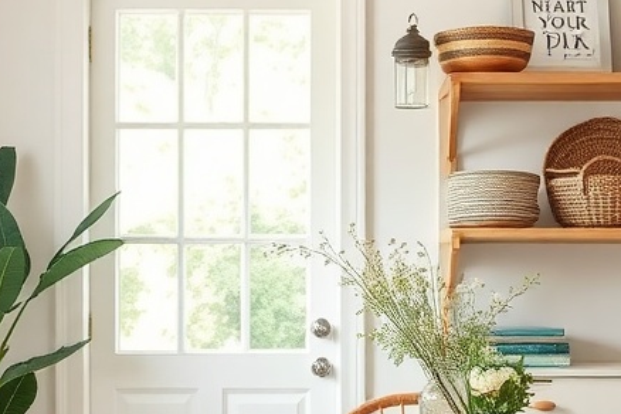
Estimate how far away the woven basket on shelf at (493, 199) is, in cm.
388.5
